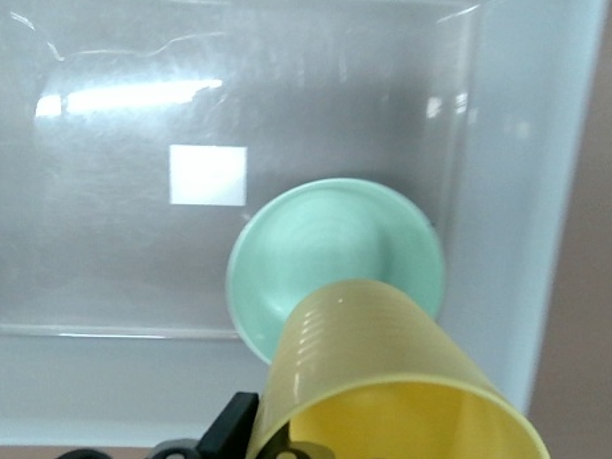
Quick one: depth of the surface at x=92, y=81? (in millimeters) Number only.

289

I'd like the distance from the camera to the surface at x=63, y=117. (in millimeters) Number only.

292

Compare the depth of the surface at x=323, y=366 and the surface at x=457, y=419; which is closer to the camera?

surface at x=323, y=366

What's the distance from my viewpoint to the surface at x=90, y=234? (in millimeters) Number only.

308

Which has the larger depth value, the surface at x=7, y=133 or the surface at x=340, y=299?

surface at x=7, y=133

